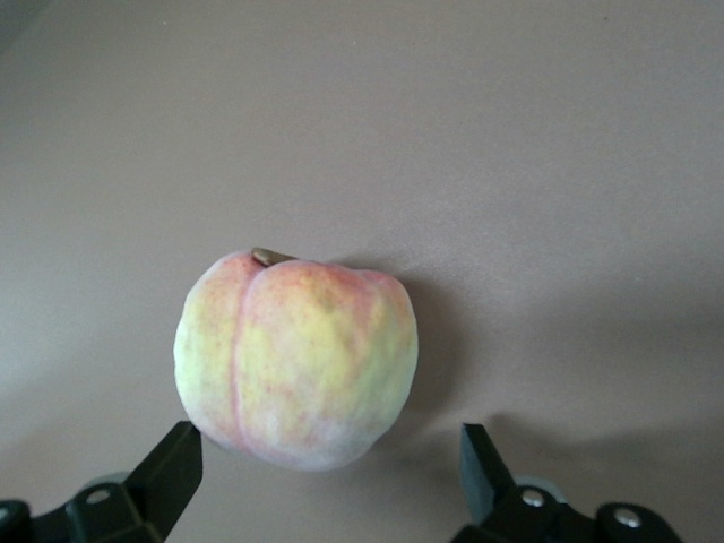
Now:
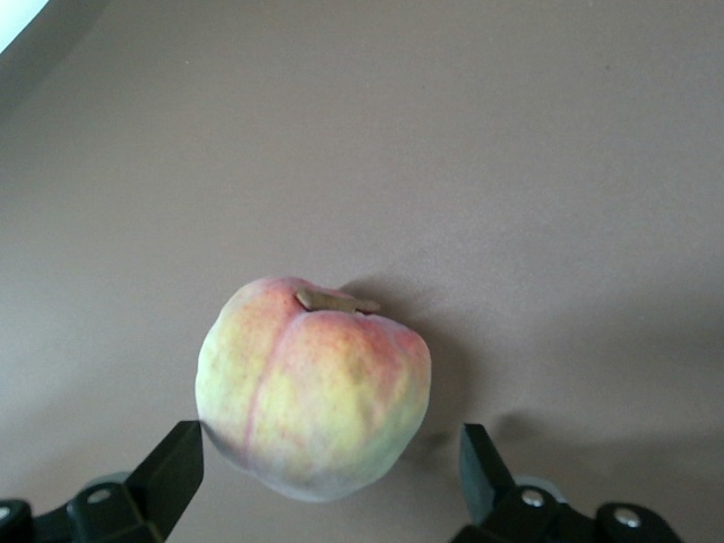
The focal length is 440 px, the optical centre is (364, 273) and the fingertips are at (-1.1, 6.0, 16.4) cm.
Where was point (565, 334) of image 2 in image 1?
[559, 297]
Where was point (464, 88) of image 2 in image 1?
[455, 44]
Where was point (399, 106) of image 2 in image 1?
[387, 65]
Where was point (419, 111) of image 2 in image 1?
[408, 69]
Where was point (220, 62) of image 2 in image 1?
[199, 23]
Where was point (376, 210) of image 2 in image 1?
[363, 175]
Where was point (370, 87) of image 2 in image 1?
[357, 45]
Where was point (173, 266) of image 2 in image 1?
[153, 238]
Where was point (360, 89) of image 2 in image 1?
[346, 48]
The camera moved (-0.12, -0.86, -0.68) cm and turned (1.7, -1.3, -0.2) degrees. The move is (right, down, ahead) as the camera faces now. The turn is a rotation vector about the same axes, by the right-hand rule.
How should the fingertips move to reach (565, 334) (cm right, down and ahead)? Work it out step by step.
In image 1: (559, 297)
Lens distortion: small
Without the rotation = (559, 297) rotated by (-1.7, 1.3, 0.2) degrees = (571, 311)
Disparity in y = 311 - 334 = -23 px
Pixels from centre = 311 - 273 = 38 px
Depth = (focal length * move down - pixels from centre * move ahead) / disparity = (440 * (-0.86) - 38 * (-0.68)) / (-23) = (-378.4 - (-25.84)) / (-23) = -352.56 / (-23) = 15.3 cm
Right of the camera = (x - centre x) * depth / focal length = (565 - 364) * 15.3 / 440 = 7.0 cm
Down from the camera = (y - centre y) * depth / focal length = (334 - 273) * 15.3 / 440 = 2.1 cm
From the fingertips = (right, down, depth) - fingertips = (7.0, 2.1, 15.3) - (-1.1, 6.0, 16.4) = (8.1, -3.9, -1.1) cm
Between the fingers? no
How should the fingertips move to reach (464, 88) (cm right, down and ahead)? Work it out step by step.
In image 1: (455, 44)
Lens distortion: small
Without the rotation = (455, 44) rotated by (-1.7, 1.3, 0.2) degrees = (465, 60)
Disparity in y = 60 - 88 = -28 px
Pixels from centre = 60 - 273 = -213 px
Depth = (focal length * move down - pixels from centre * move ahead) / disparity = (440 * (-0.86) - (-213) * (-0.68)) / (-28) = (-378.4 - 144.84) / (-28) = -523.24 / (-28) = 18.7 cm
Right of the camera = (x - centre x) * depth / focal length = (464 - 364) * 18.7 / 440 = 4.2 cm
Down from the camera = (y - centre y) * depth / focal length = (88 - 273) * 18.7 / 440 = -7.9 cm
From the fingertips = (right, down, depth) - fingertips = (4.2, -7.9, 18.7) - (-1.1, 6.0, 16.4) = (5.3, -13.9, 2.3) cm
Between the fingers? no
